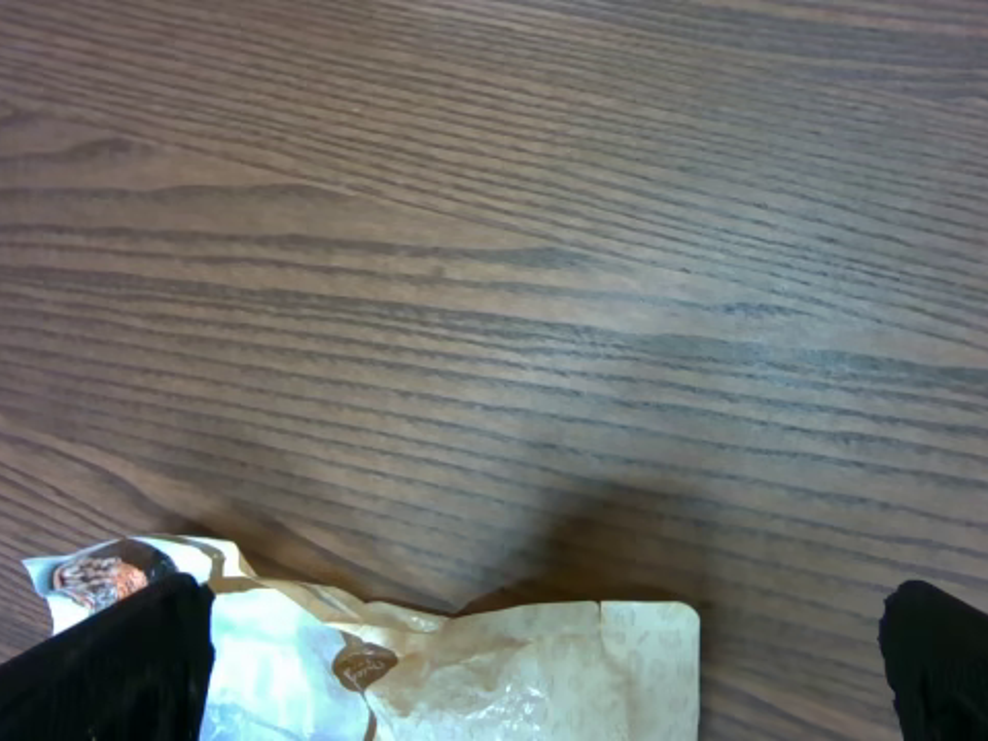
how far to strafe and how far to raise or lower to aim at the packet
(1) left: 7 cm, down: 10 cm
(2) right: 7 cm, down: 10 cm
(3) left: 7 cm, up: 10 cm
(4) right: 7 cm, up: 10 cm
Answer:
(1) left: 7 cm, down: 10 cm
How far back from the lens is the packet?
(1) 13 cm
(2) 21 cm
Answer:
(2) 21 cm
